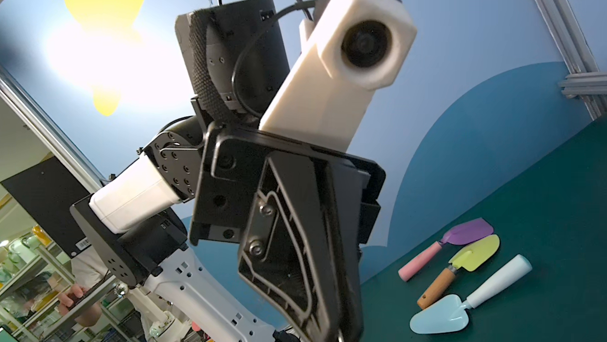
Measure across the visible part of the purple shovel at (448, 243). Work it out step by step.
Physical size ~ 19.8 cm
Endpoints: (399, 271), (487, 222)
Apparent size = sqrt((487 - 399)**2 + (271 - 222)**2) = 101 px
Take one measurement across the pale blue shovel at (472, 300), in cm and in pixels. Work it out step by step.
Physical size ~ 19.0 cm
Endpoints: (419, 333), (531, 265)
Apparent size = sqrt((531 - 419)**2 + (333 - 265)**2) = 131 px
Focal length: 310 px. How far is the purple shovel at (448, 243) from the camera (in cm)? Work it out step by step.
Distance from the camera = focal length * physical size / apparent size = 310 * 19.8 / 101 = 60.8 cm
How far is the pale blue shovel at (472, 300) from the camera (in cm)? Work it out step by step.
Distance from the camera = focal length * physical size / apparent size = 310 * 19.0 / 131 = 45.0 cm
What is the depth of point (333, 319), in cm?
10.9
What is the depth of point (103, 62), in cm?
67.8
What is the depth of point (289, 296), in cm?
12.9
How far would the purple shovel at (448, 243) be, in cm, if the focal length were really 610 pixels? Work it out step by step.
Distance from the camera = focal length * physical size / apparent size = 610 * 19.8 / 101 = 119.6 cm
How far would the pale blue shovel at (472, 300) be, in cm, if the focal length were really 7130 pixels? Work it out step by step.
Distance from the camera = focal length * physical size / apparent size = 7130 * 19.0 / 131 = 1034.1 cm
